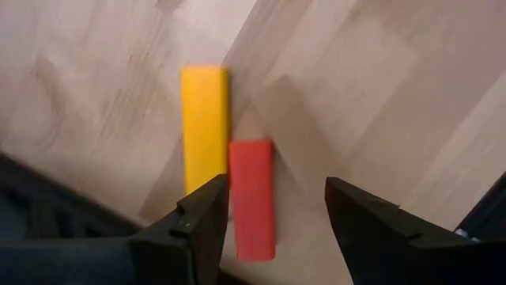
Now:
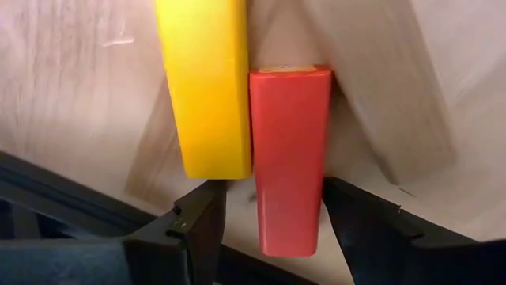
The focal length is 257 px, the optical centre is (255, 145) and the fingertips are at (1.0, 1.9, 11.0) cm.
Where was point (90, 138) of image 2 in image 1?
[123, 178]
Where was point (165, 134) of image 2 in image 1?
[172, 178]
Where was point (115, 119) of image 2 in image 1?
[142, 166]
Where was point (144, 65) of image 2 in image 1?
[167, 135]
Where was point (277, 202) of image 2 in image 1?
[246, 222]
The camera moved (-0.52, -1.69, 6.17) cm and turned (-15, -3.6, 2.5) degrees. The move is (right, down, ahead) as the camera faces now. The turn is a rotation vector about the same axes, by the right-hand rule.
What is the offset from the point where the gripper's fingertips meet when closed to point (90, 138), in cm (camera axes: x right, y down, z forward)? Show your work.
Same point in image 1: (123, 178)
Lens distortion: small
Without the rotation = (123, 178) rotated by (15, 3.6, -2.5) degrees = (143, 116)
Disparity in x = 143 - 90 = 53 px
Pixels from centre = 143 - 255 = -112 px
Depth = (focal length * move right - pixels from centre * move ahead) / disparity = (257 * (-0.52) - (-112) * 6.17) / 53 = (-133.64 - (-691.04)) / 53 = 557.4 / 53 = 10.5 cm
Right of the camera = (x - centre x) * depth / focal length = (90 - 255) * 10.5 / 257 = -6.7 cm
Down from the camera = (y - centre y) * depth / focal length = (138 - 145) * 10.5 / 257 = -0.3 cm
From the fingertips = (right, down, depth) - fingertips = (-6.7, -0.3, 10.5) - (1.0, 1.9, 11.0) = (-7.7, -2.2, -0.5) cm
Would closing now pinch that exact spot? no
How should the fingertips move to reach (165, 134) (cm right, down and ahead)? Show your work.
Same point in image 1: (172, 178)
Lens distortion: small
Without the rotation = (172, 178) rotated by (15, 3.6, -2.5) degrees = (190, 114)
Disparity in x = 190 - 165 = 25 px
Pixels from centre = 190 - 255 = -65 px
Depth = (focal length * move right - pixels from centre * move ahead) / disparity = (257 * (-0.52) - (-65) * 6.17) / 25 = (-133.64 - (-401.05)) / 25 = 267.41 / 25 = 10.7 cm
Right of the camera = (x - centre x) * depth / focal length = (165 - 255) * 10.7 / 257 = -3.7 cm
Down from the camera = (y - centre y) * depth / focal length = (134 - 145) * 10.7 / 257 = -0.5 cm
From the fingertips = (right, down, depth) - fingertips = (-3.7, -0.5, 10.7) - (1.0, 1.9, 11.0) = (-4.7, -2.4, -0.3) cm
Would closing now pinch that exact spot? no
